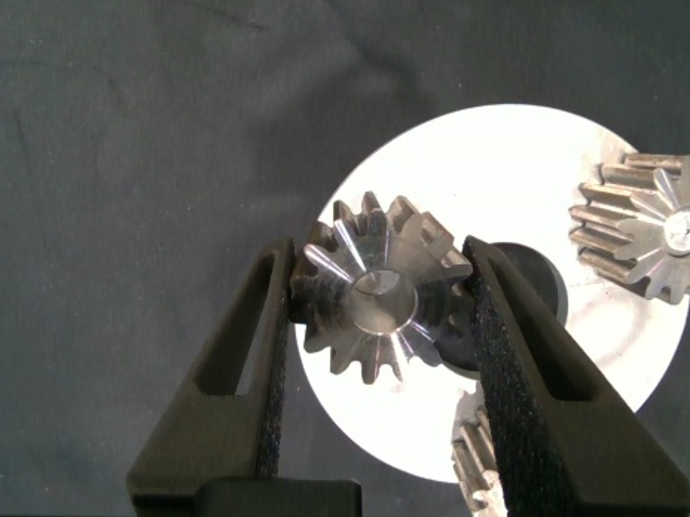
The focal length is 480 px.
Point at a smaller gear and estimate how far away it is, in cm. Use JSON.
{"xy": [665, 222], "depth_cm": 13.7}
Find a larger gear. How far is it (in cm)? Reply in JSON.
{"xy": [381, 272], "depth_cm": 10.9}
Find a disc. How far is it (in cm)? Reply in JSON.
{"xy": [489, 168], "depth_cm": 15.7}
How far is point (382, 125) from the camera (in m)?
0.160
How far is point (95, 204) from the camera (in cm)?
16.3
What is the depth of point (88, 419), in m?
0.183
